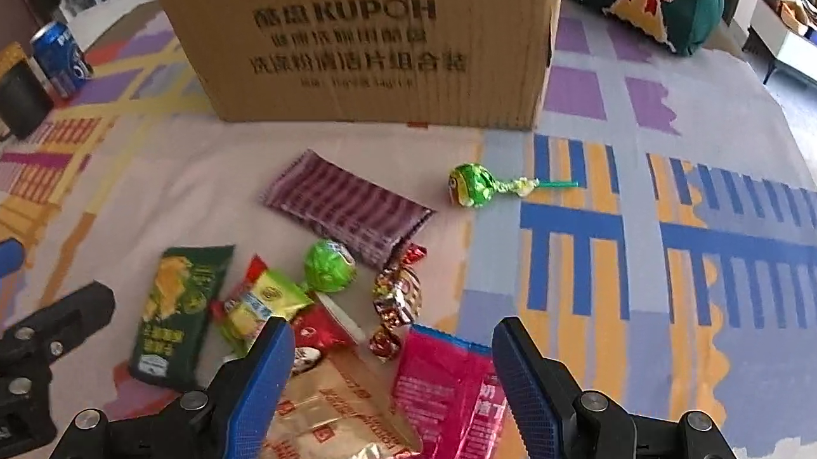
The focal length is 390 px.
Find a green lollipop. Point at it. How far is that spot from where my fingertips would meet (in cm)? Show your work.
Where the fingertips would meet: pixel (396, 325), depth ≈ 12.9 cm
Green lollipop: pixel (329, 266), depth ≈ 17.4 cm
Forward = object depth - fingertip depth = 17.4 - 12.9 = 4.5 cm
Right of the fingertips ≈ -3.0 cm
Down from the fingertips ≈ -1.5 cm
Straight-line distance = sqrt(forward^2 + right^2 + down^2) = sqrt(4.5^2 + (-3.0)^2 + (-1.5)^2) = 5.6 cm
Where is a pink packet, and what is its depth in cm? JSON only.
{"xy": [449, 392], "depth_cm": 14.3}
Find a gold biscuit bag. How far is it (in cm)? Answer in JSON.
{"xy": [336, 423], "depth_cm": 12.6}
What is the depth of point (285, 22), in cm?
19.1
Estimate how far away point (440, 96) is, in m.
0.222
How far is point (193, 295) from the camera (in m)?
0.186
